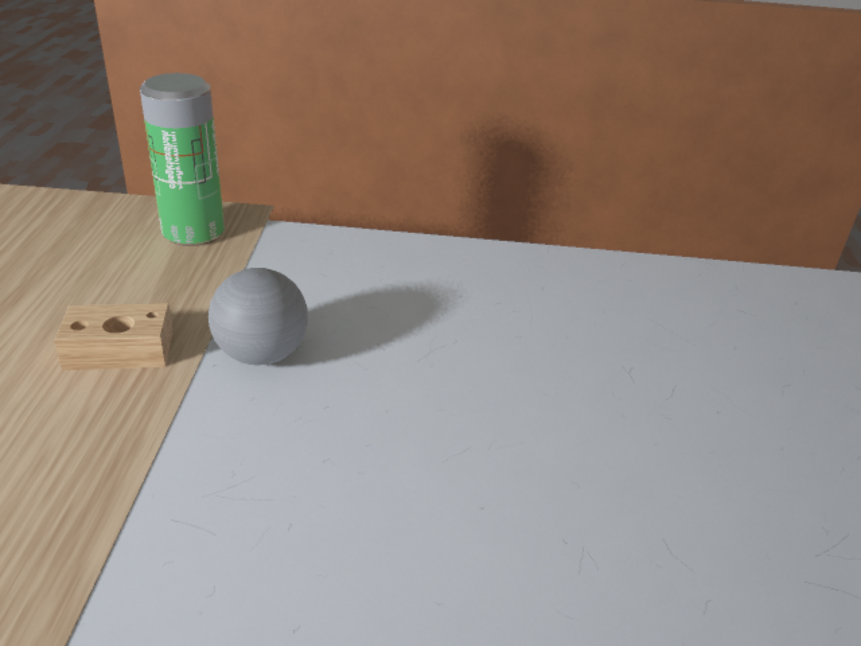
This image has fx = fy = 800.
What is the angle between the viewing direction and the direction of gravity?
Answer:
55°
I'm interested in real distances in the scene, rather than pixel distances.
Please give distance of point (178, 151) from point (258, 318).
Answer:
7.7 inches
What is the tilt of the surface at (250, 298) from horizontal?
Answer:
34°
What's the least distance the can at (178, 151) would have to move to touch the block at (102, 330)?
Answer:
4.8 inches
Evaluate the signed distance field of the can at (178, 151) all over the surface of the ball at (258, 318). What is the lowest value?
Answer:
5.1 inches
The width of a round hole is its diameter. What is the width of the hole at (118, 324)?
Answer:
0.8 inches
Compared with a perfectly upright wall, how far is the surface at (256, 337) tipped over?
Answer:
10°
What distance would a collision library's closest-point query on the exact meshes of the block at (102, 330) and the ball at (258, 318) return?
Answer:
1.2 inches
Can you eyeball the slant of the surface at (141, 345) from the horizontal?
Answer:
89°
